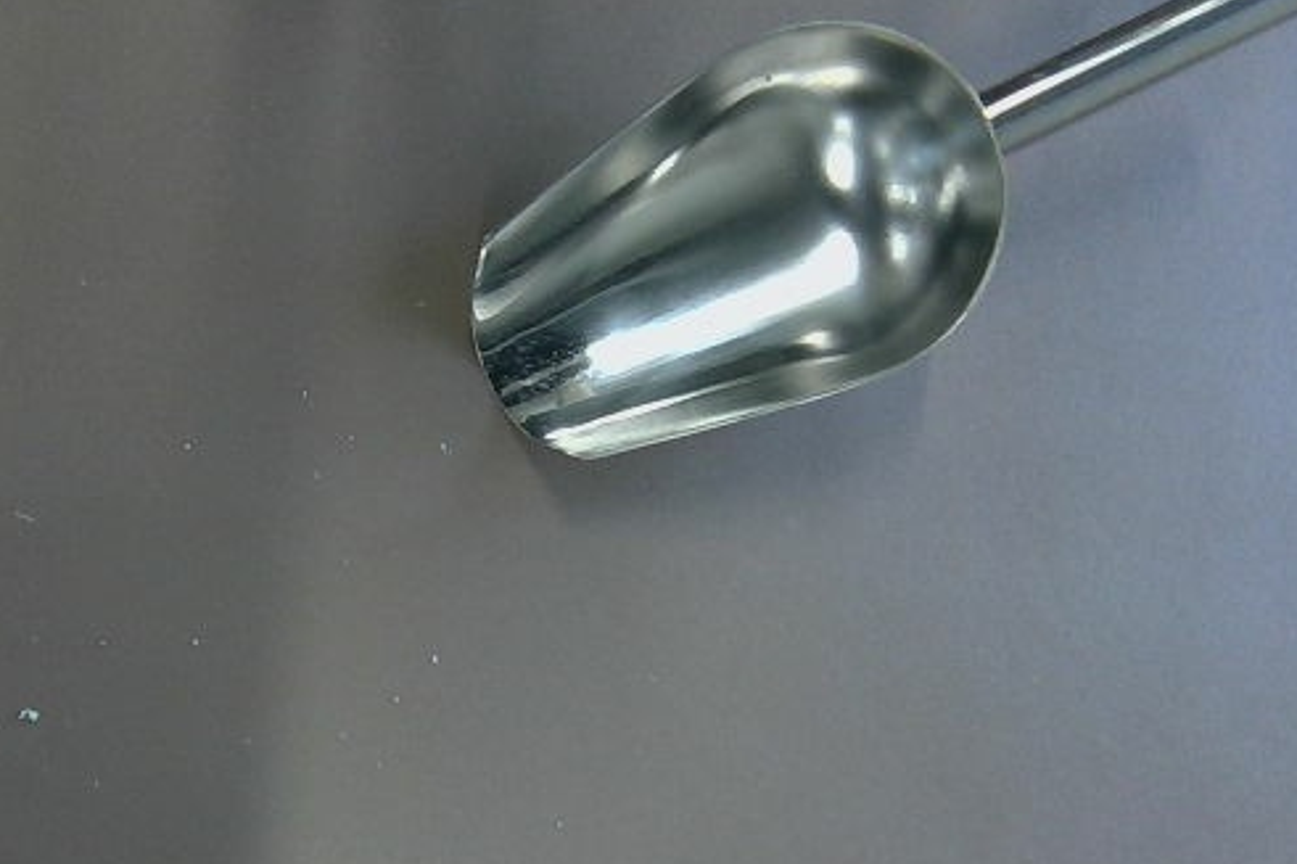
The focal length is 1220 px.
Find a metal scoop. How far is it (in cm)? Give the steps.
Position in the image: (751, 241)
Edge pixels: (830, 26), (969, 304)
Apparent size = √((969 − 830)² + (304 − 26)²) = 311 px
True size ≈ 8.4 cm
Distance = focal length × true size ÷ apparent size = 1220 × 8.4 ÷ 311 = 33.0 cm
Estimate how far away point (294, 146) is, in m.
0.361
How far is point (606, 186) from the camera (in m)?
0.339
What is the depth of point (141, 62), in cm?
35.9
